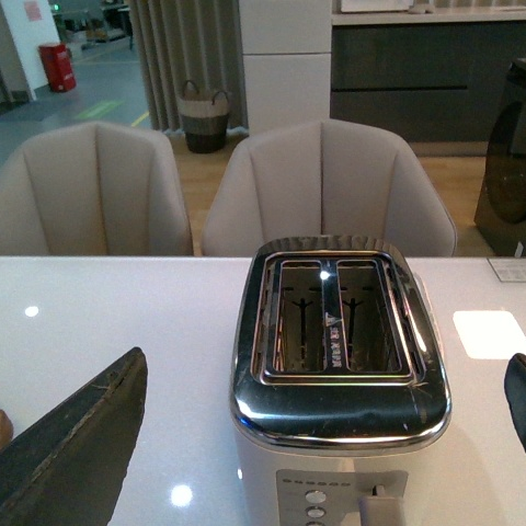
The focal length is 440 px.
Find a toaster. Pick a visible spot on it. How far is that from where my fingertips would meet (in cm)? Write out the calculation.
Where the fingertips would meet: pixel (323, 365), depth ≈ 10.0 cm
Toaster: pixel (340, 378), depth ≈ 29.5 cm
Forward = object depth - fingertip depth = 29.5 - 10.0 = 19.5 cm
Right of the fingertips ≈ 2.7 cm
Down from the fingertips ≈ 5.3 cm
Straight-line distance = sqrt(forward^2 + right^2 + down^2) = sqrt(19.5^2 + 2.7^2 + 5.3^2) = 20.4 cm
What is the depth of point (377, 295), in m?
0.411
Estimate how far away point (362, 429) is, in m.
0.263
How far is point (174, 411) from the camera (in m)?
0.505
